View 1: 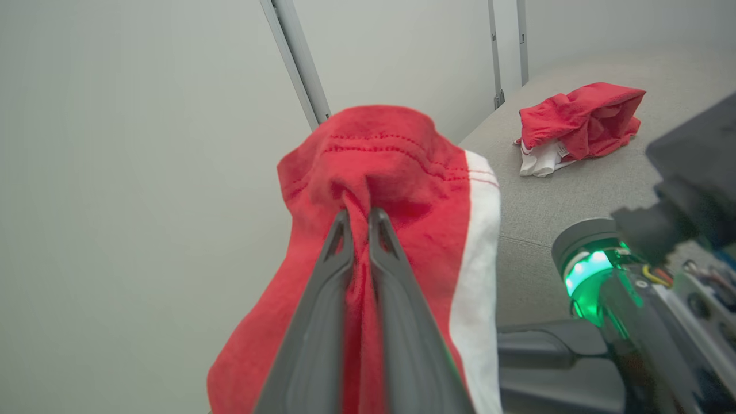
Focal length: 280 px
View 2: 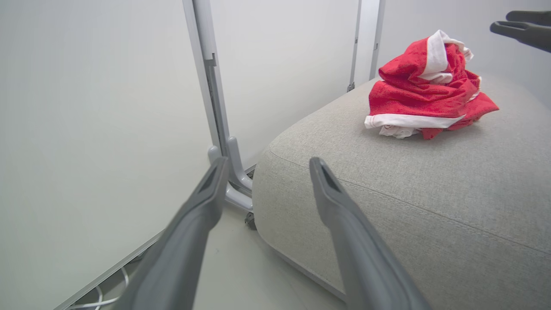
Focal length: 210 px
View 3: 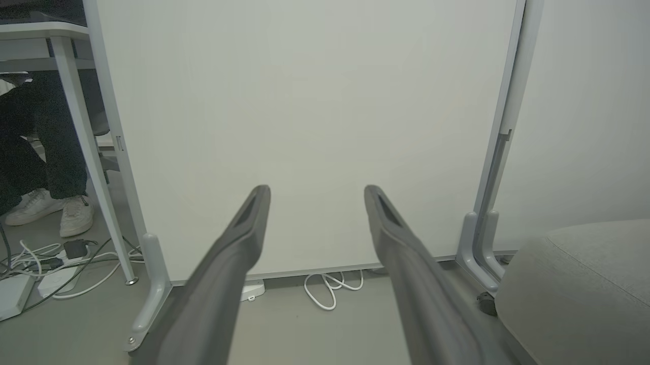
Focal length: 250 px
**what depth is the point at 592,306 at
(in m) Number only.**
0.370

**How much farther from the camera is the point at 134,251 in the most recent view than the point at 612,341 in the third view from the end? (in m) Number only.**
0.808

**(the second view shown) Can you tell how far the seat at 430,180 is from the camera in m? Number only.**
0.278

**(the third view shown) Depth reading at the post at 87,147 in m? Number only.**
0.703

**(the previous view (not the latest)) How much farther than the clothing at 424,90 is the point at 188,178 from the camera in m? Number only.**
0.287

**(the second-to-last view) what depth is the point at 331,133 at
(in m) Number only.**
0.415

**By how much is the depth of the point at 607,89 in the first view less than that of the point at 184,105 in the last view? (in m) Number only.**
0.170

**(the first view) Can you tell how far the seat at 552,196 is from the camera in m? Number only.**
0.408

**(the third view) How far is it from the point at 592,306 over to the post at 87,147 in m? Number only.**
1.216

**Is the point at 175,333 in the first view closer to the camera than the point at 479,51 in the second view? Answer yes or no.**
yes

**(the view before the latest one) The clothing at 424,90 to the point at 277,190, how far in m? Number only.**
0.297

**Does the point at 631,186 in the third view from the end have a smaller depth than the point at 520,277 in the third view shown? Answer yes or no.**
yes

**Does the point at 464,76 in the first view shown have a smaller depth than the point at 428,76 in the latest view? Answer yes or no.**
no

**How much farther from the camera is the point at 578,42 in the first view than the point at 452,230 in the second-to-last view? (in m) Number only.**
0.893

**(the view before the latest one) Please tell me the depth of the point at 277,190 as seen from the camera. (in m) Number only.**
0.396

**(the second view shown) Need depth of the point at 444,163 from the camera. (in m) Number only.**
0.295

